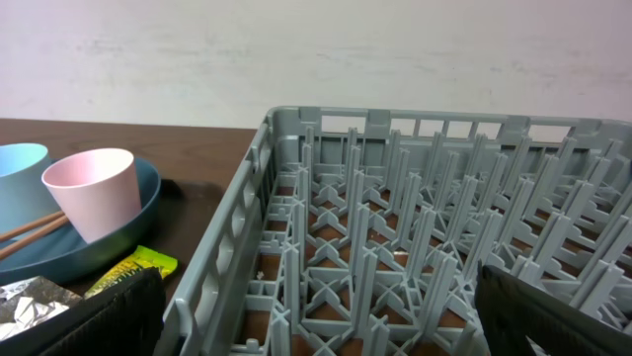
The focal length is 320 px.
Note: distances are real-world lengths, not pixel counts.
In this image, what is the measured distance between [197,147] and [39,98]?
1.192ft

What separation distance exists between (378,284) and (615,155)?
0.376 metres

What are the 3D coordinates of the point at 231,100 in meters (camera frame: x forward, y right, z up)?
(0.602, -0.153, 0.143)

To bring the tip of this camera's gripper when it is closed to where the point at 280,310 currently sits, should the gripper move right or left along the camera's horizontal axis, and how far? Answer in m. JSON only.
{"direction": "left", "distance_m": 0.026}

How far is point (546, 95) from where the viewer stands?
55.3 cm

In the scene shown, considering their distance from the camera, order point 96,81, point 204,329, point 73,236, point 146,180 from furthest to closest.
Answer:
1. point 96,81
2. point 146,180
3. point 73,236
4. point 204,329

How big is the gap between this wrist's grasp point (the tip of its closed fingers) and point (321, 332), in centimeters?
18.3

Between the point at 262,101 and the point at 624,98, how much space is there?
2.078ft

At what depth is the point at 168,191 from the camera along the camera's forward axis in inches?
17.28

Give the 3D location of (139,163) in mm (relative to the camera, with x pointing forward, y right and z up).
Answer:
(408, -222, 17)

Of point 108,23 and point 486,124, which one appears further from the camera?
point 108,23

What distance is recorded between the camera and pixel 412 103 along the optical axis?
57.8 centimetres

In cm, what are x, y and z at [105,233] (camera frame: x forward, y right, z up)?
(31.7, -20.7, -5.7)

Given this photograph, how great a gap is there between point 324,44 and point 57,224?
44.4 centimetres

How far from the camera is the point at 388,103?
0.581m

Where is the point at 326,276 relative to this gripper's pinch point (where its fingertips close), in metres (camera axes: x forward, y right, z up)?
(0.205, 0.013, -0.059)

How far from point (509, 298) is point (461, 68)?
0.547m

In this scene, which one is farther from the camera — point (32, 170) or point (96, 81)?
point (96, 81)

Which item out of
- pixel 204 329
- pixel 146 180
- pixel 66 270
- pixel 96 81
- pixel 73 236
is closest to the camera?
pixel 204 329

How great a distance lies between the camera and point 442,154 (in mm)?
456

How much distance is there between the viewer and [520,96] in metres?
0.556

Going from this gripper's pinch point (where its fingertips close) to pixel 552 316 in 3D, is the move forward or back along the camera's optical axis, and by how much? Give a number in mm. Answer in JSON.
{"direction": "back", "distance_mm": 28}

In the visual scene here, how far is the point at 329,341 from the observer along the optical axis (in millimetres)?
239

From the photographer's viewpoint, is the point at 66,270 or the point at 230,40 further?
the point at 230,40

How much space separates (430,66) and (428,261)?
1.189 feet

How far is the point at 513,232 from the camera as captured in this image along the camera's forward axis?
33.4cm

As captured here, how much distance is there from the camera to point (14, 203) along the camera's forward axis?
0.995 ft
